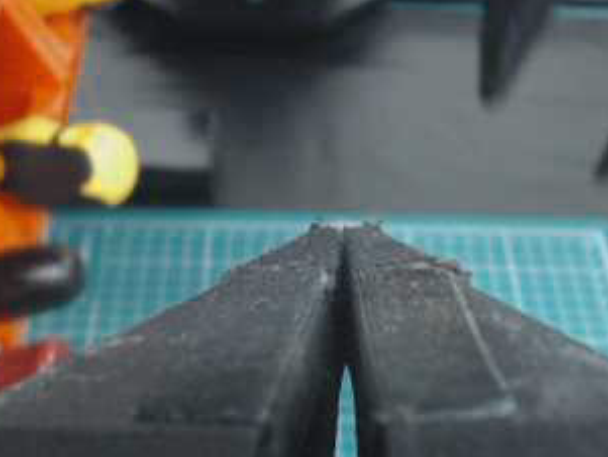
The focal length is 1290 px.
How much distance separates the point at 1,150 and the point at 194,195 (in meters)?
0.190

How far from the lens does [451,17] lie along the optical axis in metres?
0.768

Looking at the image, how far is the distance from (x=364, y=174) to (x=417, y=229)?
49 mm

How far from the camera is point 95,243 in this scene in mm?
579

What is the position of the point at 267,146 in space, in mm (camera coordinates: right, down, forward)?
(-18, -42, 657)

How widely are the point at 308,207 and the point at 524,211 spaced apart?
106mm

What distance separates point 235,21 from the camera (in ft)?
2.353

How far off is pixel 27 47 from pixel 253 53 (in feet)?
0.895

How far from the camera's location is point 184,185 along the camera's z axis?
1.999 ft

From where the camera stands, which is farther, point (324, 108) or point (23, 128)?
point (324, 108)

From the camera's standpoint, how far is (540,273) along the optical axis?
23.06 inches

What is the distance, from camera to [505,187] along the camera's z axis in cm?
64.3

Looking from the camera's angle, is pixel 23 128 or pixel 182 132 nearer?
pixel 23 128

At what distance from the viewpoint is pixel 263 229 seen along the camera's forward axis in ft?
1.955

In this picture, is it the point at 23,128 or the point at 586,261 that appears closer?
the point at 23,128

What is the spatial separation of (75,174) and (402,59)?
1.096ft

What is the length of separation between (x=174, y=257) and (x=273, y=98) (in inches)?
5.90

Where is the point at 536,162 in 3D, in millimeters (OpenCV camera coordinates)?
(120, -34, 660)

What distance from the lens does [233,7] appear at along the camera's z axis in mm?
724

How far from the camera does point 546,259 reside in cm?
59.4

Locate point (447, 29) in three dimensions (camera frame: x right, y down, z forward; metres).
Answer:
(0.085, -0.118, 0.757)
